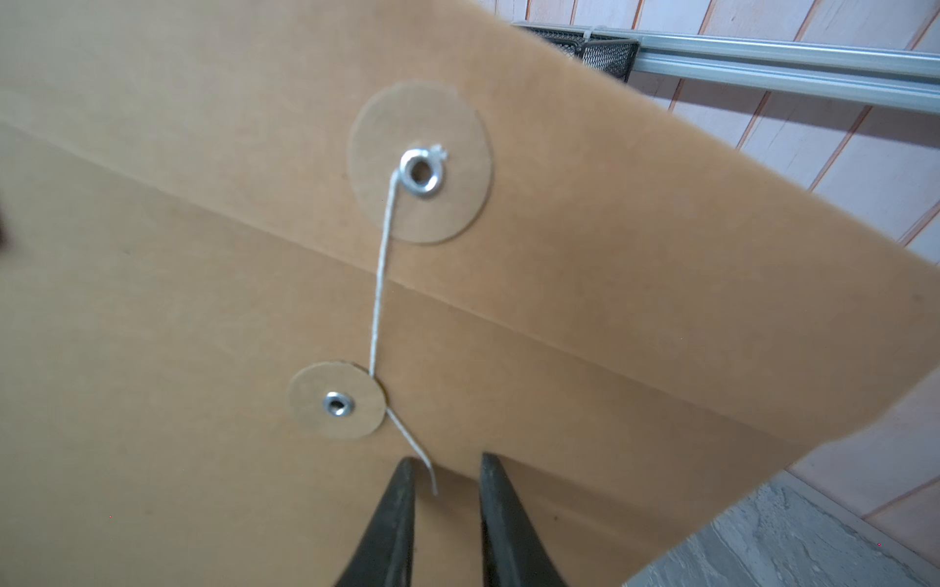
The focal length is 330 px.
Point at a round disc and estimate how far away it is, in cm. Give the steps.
Position in the image: (324, 377)
Opposite edges: (289, 399), (385, 399)
Span in the image = 385 - 289 = 96 px
Actual span ≈ 2.6 cm
Distance from the camera = focal length × actual span / span in the image = 330 × 2.6 / 96 = 8.9 cm
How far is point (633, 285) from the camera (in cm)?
7.1
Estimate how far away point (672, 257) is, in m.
0.068
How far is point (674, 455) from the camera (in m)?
0.090
